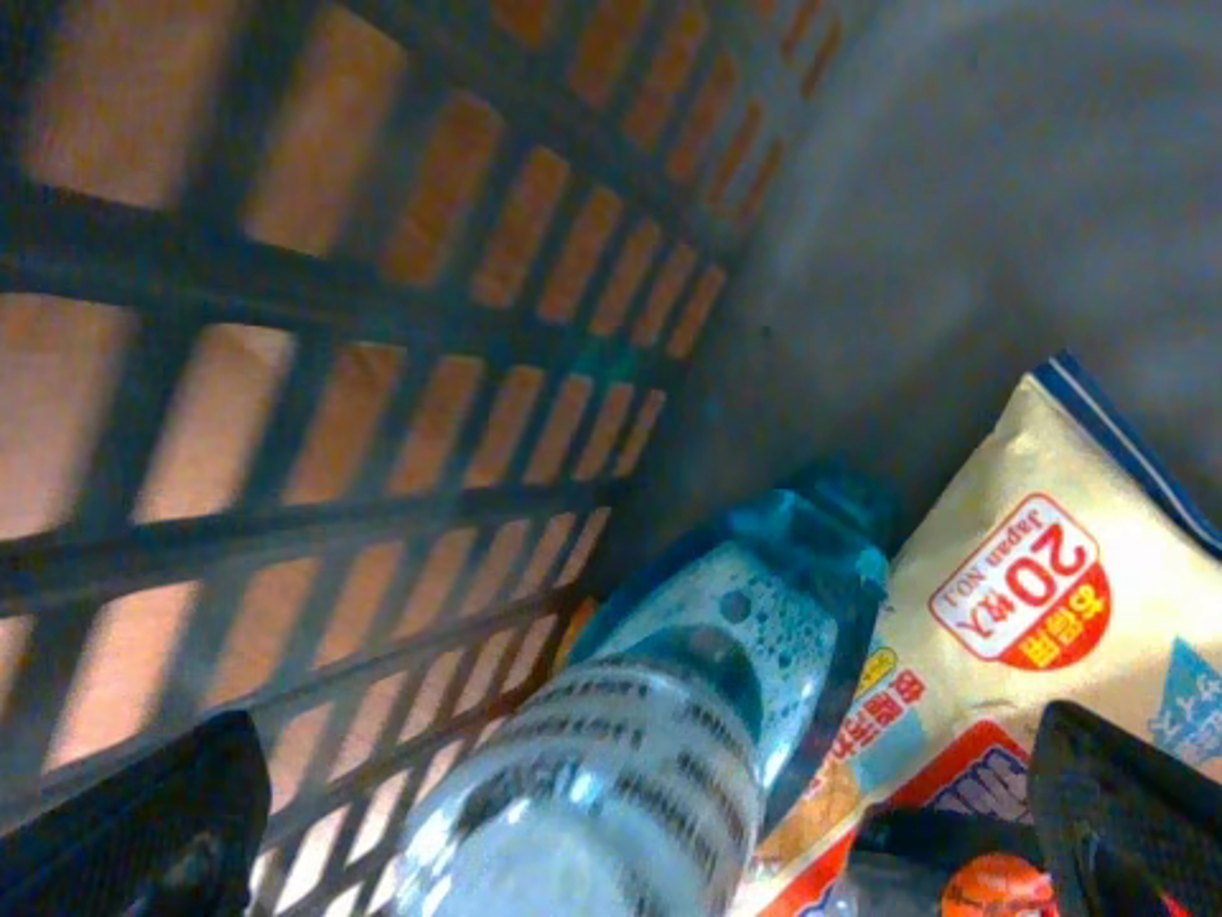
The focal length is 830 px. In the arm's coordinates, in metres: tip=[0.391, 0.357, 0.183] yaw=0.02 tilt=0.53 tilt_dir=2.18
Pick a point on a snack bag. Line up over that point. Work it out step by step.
Snack bag: at (1073, 594)
Spot straight below the gripper: (811, 568)
Offset right in the picture ≈ 0.063 m
Offset up in the picture ≈ 0.003 m
Picture right, in the arm's axes = (cos(yaw), sin(yaw)) = (cos(0.02), sin(0.02)) = (1.000, 0.020)
Picture up, in the arm's axes = (-sin(yaw), cos(yaw)) = (-0.020, 1.000)
Move = offset right × picture right + offset up × picture up = 0.063 × (1.000, 0.020) + 0.003 × (-0.020, 1.000) = (0.063, 0.004) m
Target = tip + move = (0.391, 0.357) + (0.063, 0.004) = (0.454, 0.361) m
Length of the move = √(0.063² + 0.004²) = 0.063 m
Lined up to begin with (within 0.02 m)? 0.063 ≥ 0.02, so no
